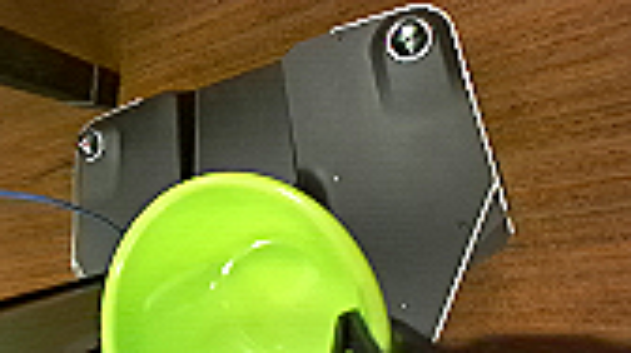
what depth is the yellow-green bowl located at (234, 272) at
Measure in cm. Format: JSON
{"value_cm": 16.7}
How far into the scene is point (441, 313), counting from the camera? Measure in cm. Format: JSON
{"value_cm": 35.7}
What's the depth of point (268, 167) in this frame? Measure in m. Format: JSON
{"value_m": 0.505}
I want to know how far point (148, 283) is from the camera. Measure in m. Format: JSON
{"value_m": 0.146}
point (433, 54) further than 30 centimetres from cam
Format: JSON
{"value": true}
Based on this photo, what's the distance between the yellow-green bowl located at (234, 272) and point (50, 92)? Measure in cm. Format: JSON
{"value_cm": 96.9}
